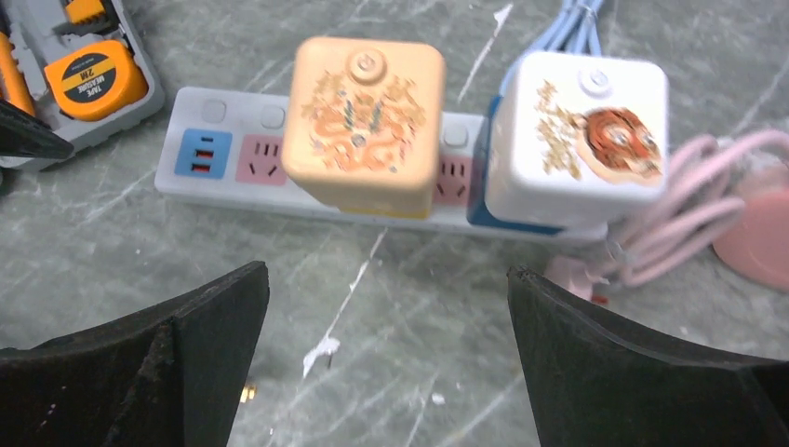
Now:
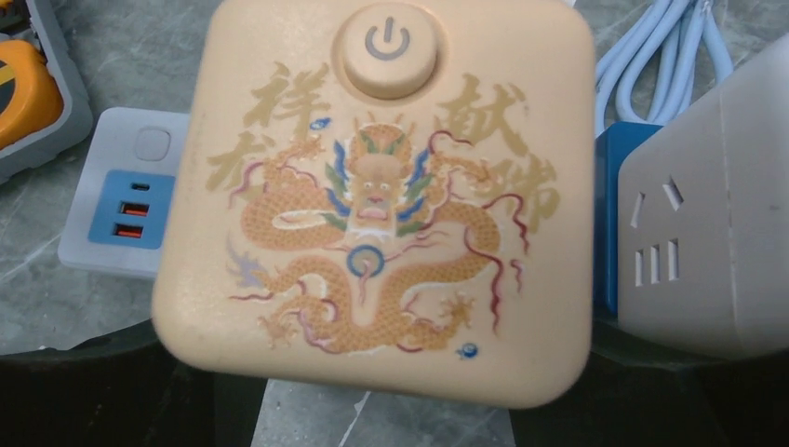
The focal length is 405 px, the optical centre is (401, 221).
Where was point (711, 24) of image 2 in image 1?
[592, 32]
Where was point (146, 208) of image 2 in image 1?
[212, 153]
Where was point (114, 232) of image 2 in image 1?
[191, 168]
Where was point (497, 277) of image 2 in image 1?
[402, 145]
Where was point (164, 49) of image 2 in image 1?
[211, 46]
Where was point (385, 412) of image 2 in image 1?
[370, 289]
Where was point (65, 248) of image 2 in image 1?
[160, 179]
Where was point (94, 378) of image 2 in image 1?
on the gripper
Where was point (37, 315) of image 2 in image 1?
[133, 230]
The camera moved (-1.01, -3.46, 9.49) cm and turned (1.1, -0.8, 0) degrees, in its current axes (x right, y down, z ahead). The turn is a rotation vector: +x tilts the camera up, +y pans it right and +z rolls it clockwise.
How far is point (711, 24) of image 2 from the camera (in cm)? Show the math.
Same point in image 1: (592, 32)
Lens distortion: small
Corrected for the turn = (592, 32) rotated by (-1.1, 0.8, 0) degrees = (597, 40)
Parallax in x = 597 - 711 = -114 px
Pixels from centre = 597 - 401 = 196 px
Depth = (focal length × move right - pixels from centre × move ahead) / parallax = (405 × (-1.01) - 196 × 9.49) / (-114) = (-409.05 - 1860.04) / (-114) = -2269.09 / (-114) = 19.9 cm
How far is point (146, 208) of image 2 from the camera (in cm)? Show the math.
Same point in image 1: (212, 153)
Lens distortion: small
Corrected for the turn = (212, 153) rotated by (-1.1, 0.8, 0) degrees = (219, 161)
Parallax in x = 219 - 146 = 73 px
Pixels from centre = 219 - 401 = -182 px
Depth = (focal length × move right - pixels from centre × move ahead) / parallax = (405 × (-1.01) - (-182) × 9.49) / 73 = (-409.05 - (-1727.18)) / 73 = 1318.13 / 73 = 18.1 cm
